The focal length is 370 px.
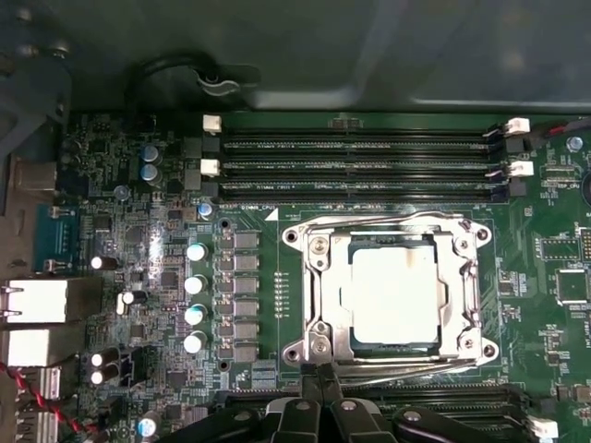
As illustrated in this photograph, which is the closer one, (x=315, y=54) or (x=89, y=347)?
(x=315, y=54)

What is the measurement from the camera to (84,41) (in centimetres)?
12.7

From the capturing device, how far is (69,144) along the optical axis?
17.5 centimetres

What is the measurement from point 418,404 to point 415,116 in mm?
139

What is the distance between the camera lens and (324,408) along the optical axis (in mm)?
114

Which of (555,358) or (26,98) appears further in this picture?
(555,358)

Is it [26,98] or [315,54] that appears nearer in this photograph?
[26,98]

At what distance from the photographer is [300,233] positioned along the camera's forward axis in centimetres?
17.6

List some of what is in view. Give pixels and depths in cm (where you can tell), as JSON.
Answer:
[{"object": "thin wire lever", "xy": [388, 221]}, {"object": "cpu cover", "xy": [328, 295], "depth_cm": 16.9}]

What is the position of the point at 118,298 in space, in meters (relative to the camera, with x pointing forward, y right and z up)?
(0.168, -0.082, -0.034)

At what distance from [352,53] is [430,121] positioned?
0.211ft

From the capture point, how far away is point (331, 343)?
16.8cm

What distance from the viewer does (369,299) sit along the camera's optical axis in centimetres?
16.7

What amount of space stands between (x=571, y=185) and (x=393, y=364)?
129 millimetres

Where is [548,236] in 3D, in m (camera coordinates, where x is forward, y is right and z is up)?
(0.182, 0.127, -0.005)

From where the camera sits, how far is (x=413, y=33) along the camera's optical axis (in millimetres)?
128

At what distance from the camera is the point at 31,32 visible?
0.117 meters

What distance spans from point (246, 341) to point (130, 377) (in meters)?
0.052
